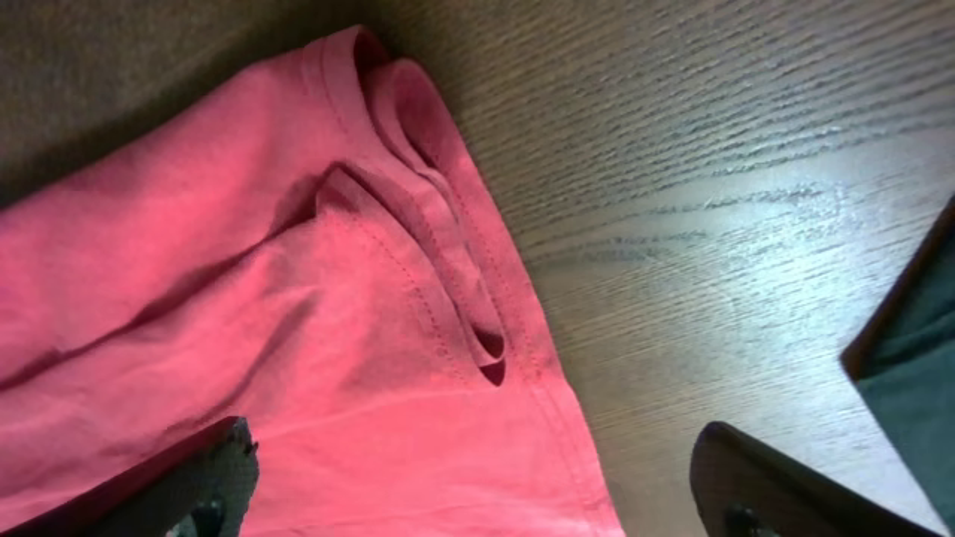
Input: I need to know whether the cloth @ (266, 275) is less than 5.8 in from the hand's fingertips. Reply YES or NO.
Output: YES.
